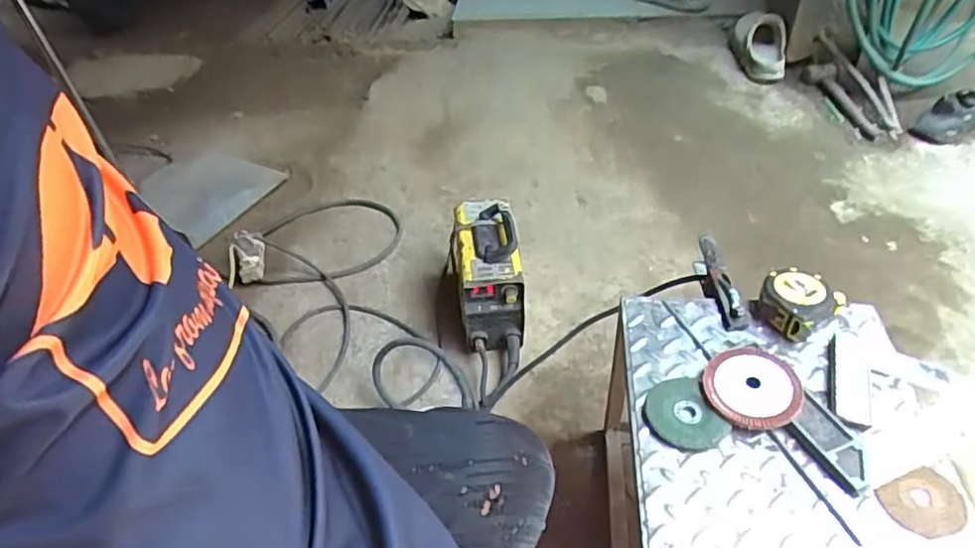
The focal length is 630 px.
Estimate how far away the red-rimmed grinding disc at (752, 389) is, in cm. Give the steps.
Edges: (702, 388), (802, 388)
Actual size ≈ 10.5 cm
Size in the image = 802 − 702 = 100 px
Depth = focal length × actual size / size in the image = 630 × 10.5 / 100 = 66.2 cm
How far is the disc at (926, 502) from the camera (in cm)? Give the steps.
Edges: (907, 471), (942, 537)
Actual size ≈ 6.8 cm
Size in the image = √((942 − 907)² + (537 − 471)²) = 75 px
Depth = focal length × actual size / size in the image = 630 × 6.8 / 75 = 57.1 cm
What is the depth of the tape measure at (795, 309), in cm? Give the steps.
Edges: (767, 274), (827, 321)
Actual size ≈ 9.1 cm
Size in the image = √((827 − 767)² + (321 − 274)²) = 76 px
Depth = focal length × actual size / size in the image = 630 × 9.1 / 76 = 75.4 cm
